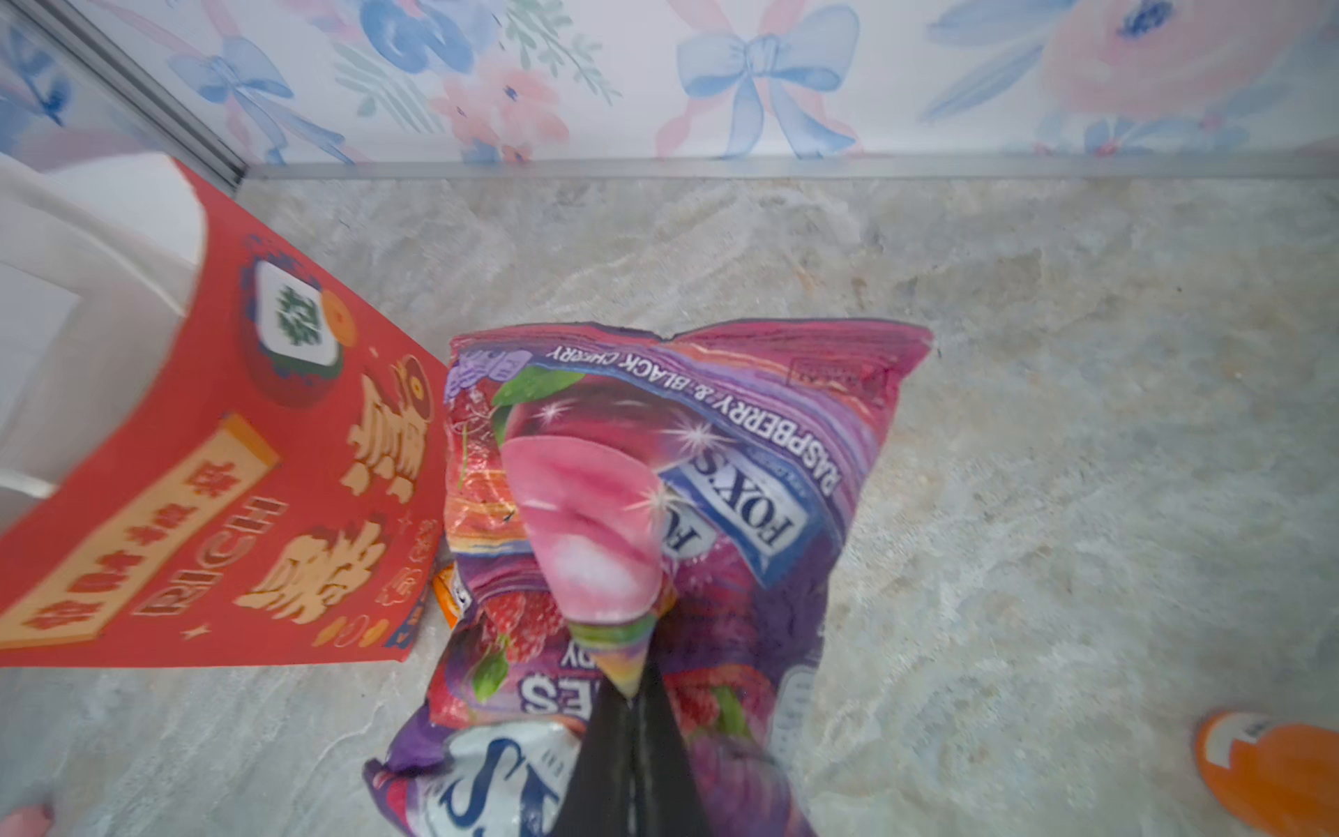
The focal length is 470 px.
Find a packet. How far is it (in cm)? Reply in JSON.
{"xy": [657, 469], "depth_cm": 8.7}
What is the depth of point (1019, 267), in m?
0.365
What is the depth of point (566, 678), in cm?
9.8
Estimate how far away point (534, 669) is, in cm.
10.1
